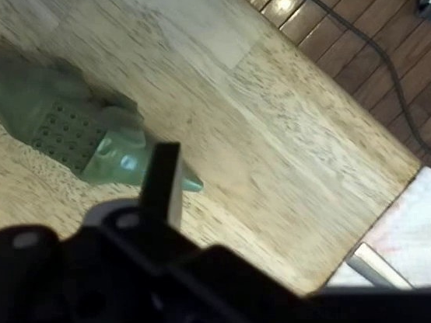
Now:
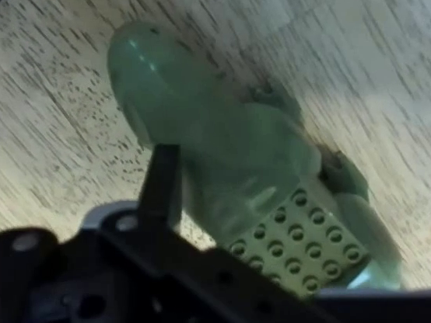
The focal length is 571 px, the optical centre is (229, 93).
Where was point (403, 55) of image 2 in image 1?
[128, 24]
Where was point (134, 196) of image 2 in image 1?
[5, 151]
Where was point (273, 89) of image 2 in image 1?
[62, 64]
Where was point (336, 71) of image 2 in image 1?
[94, 44]
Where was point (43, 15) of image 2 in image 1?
out of view
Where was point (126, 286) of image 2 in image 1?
on the gripper
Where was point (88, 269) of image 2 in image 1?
on the gripper
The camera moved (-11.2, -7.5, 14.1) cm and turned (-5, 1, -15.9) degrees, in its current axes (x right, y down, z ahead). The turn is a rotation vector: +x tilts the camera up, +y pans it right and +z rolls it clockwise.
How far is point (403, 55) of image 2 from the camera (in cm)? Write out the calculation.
Same point in image 1: (128, 24)
Lens distortion: small
Without the rotation = (128, 24) rotated by (5, -1, 15.9) degrees = (146, -54)
Parallax in x = 146 - 403 = -257 px
Pixels from centre = 146 - 229 = -83 px
Depth = (focal length · move right - pixels from centre · move ahead) / parallax = (571 · (-11.2) - (-83) · 14.1) / (-257) = (-6395.2 - (-1170.3)) / (-257) = -5224.9 / (-257) = 20.3 cm
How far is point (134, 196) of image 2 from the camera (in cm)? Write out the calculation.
Same point in image 1: (5, 151)
Lens distortion: small
Without the rotation = (5, 151) rotated by (5, -1, 15.9) degrees = (-7, 37)
Parallax in y = 37 - 196 = -159 px
Pixels from centre = 37 - 93 = -56 px
Depth = (focal length · move down - pixels from centre · move ahead) / parallax = (571 · (-7.5) - (-56) · 14.1) / (-159) = (-4282.5 - (-789.6)) / (-159) = -3492.9 / (-159) = 22.0 cm
